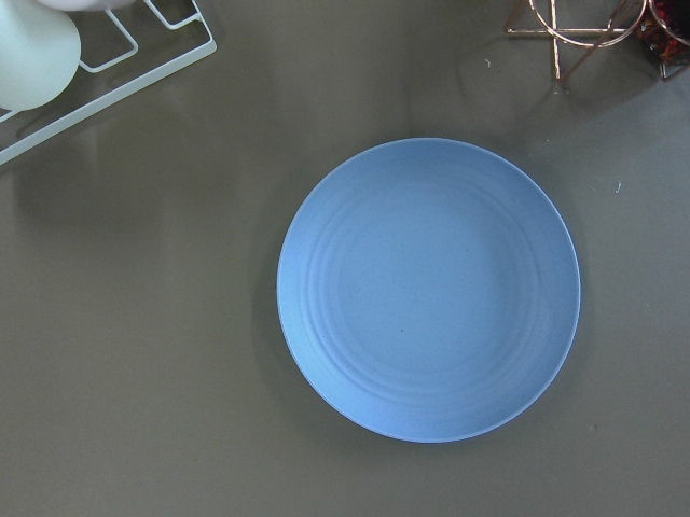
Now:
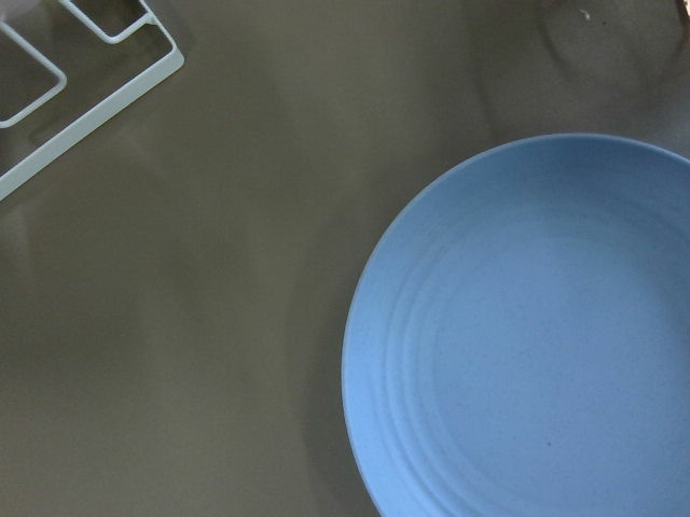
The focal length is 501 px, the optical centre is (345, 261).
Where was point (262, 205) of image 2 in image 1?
[251, 152]
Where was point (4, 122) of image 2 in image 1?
[93, 69]
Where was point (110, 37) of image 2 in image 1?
[170, 24]
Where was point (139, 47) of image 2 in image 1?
[188, 35]
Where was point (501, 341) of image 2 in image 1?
[386, 265]
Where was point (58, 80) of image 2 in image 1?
[133, 47]
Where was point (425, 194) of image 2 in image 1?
[351, 162]
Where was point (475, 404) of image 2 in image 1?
[362, 300]
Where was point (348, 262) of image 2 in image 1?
[300, 199]
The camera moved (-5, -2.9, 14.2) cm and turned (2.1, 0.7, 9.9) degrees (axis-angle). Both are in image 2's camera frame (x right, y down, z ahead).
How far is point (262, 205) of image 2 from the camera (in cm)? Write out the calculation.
Same point in image 1: (251, 152)
Lens distortion: small
With the camera's turn undone = (251, 152) rotated by (-2.1, -0.7, -9.9) degrees = (230, 189)
Disparity in x = 230 - 262 = -32 px
Pixels from centre = 230 - 345 = -115 px
Depth = (focal length * move right - pixels from centre * move ahead) / disparity = (501 * (-5) - (-115) * 14.2) / (-32) = (-2505 - (-1633)) / (-32) = -872 / (-32) = 27.2 cm
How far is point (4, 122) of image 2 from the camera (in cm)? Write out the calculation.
Same point in image 1: (93, 69)
Lens distortion: small
With the camera's turn undone = (93, 69) rotated by (-2.1, -0.7, -9.9) degrees = (61, 135)
Disparity in x = 61 - 4 = 57 px
Pixels from centre = 61 - 345 = -284 px
Depth = (focal length * move right - pixels from centre * move ahead) / disparity = (501 * (-5) - (-284) * 14.2) / 57 = (-2505 - (-4032.8)) / 57 = 1527.8 / 57 = 26.8 cm
